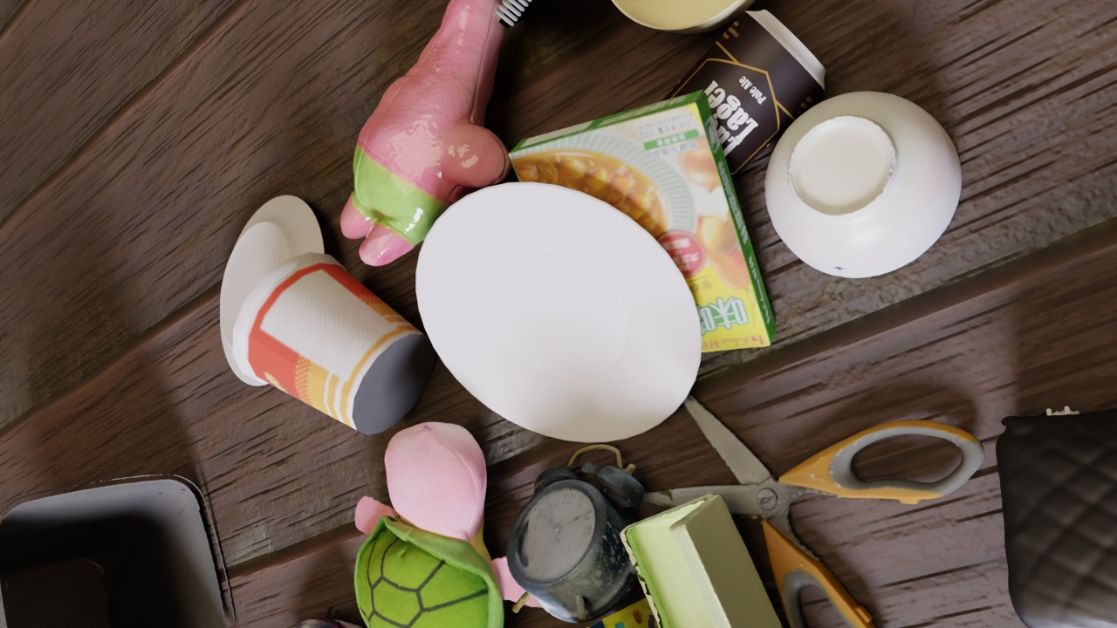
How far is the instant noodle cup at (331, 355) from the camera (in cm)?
67.1
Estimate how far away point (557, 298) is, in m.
0.548
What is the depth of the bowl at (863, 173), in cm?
48.2
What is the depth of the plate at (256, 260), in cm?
77.9
